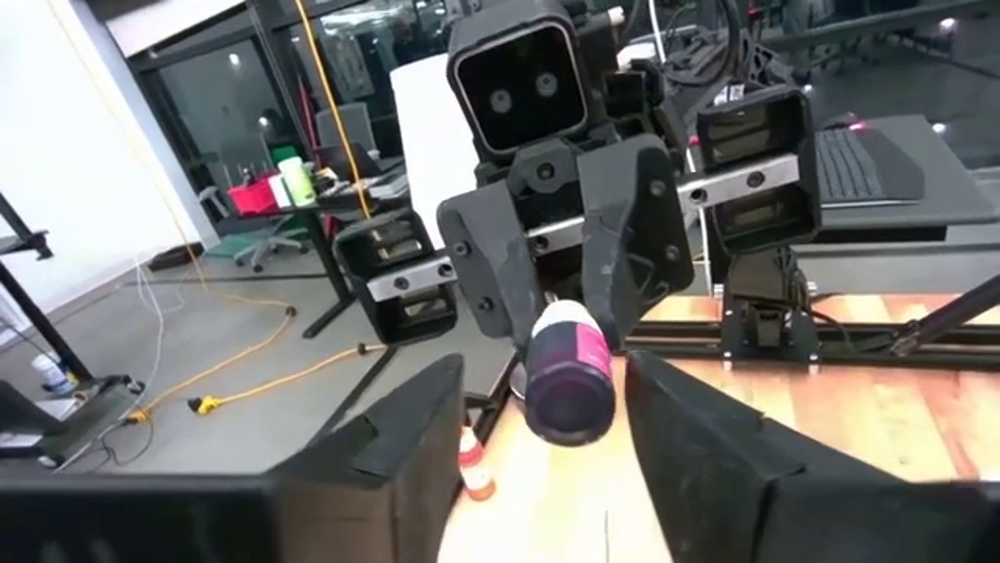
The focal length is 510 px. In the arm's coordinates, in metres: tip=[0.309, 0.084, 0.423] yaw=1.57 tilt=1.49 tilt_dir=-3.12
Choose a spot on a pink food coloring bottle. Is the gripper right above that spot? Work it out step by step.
Pink food coloring bottle: pixel (566, 376)
Going straight down, the gripper lands at: (551, 374)
Gap right in the picture ≈ 0.003 m
Gap up in the picture ≈ -0.009 m
Picture right, in the arm's axes = (cos(yaw), sin(yaw)) = (cos(1.57), sin(1.57)) = (0.001, 1.000)
Picture up, in the arm's axes = (-sin(yaw), cos(yaw)) = (-1.000, 0.001)
Move = gap right × picture right + gap up × picture up = 0.003 × (0.001, 1.000) + (-0.009) × (-1.000, 0.001) = (0.009, 0.003) m
New position = tip + move = (0.309, 0.084) + (0.009, 0.003) = (0.318, 0.087) m
Length of the move = √(0.009² + 0.003²) = 0.009 m
Lined up (within 0.02 m)? 0.009 < 0.02, so yes
